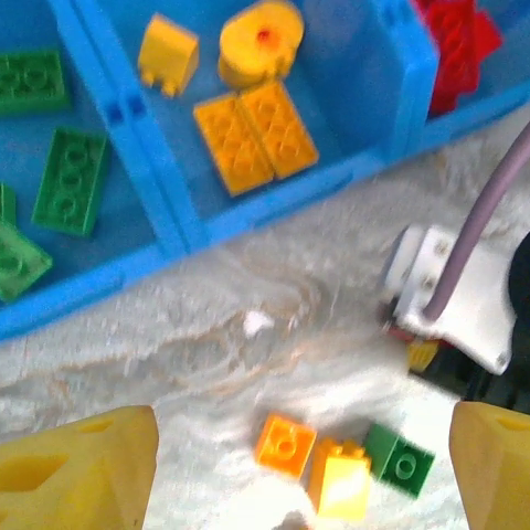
Operator: Of the green lego at (67,201) and the orange lego at (284,446), how many sit further right in the photo than the orange lego at (284,446): none or one?
Robot: none
Operator: Scanning the photo from the right edge inward, does the green lego at (67,201) show up later than the yellow lego at (169,57)?
Robot: yes
Operator: If the yellow lego at (169,57) were pushed toward the right edge of the photo, would it get horizontally farther from the orange lego at (284,446)?
Robot: no
